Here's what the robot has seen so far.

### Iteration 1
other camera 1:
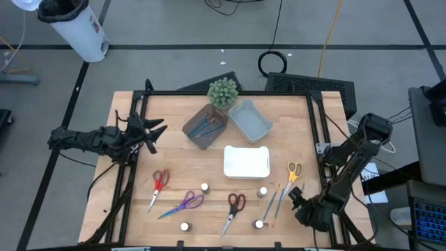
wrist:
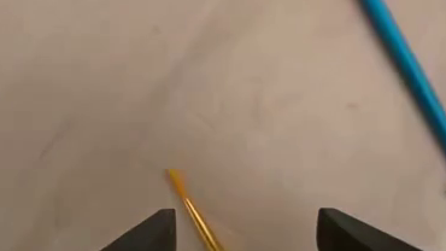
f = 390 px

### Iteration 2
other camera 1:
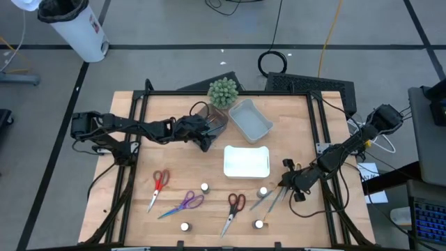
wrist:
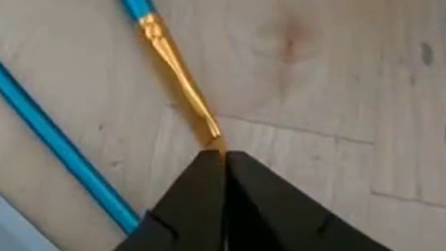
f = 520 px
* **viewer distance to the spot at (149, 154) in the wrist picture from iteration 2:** 0.115 m.
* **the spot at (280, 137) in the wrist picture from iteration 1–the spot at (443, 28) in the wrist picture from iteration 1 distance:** 0.069 m.
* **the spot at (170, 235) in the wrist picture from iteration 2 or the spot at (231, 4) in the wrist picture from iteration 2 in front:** The spot at (170, 235) in the wrist picture from iteration 2.
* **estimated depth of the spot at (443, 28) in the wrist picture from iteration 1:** 0.139 m.
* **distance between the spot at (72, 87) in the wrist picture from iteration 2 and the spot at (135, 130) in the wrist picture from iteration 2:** 0.018 m.
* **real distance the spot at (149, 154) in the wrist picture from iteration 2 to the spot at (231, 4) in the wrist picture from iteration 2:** 0.042 m.
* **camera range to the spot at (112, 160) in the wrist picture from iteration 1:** 0.121 m.
